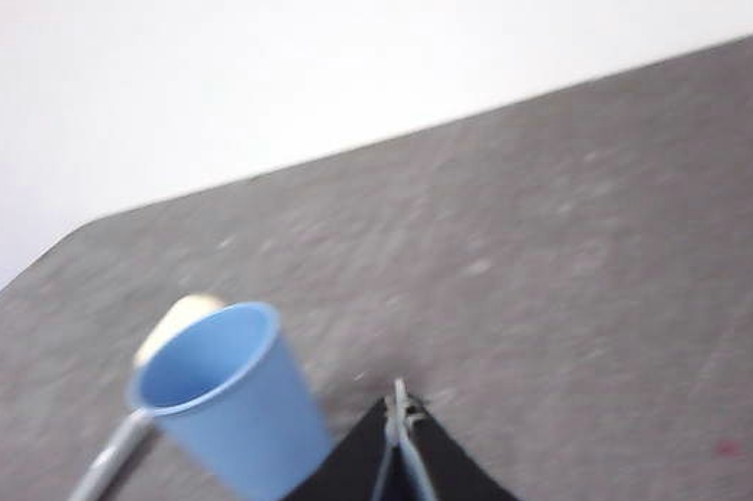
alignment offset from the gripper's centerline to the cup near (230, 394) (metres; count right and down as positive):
-0.079, 0.086
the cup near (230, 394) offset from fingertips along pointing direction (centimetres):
15.4
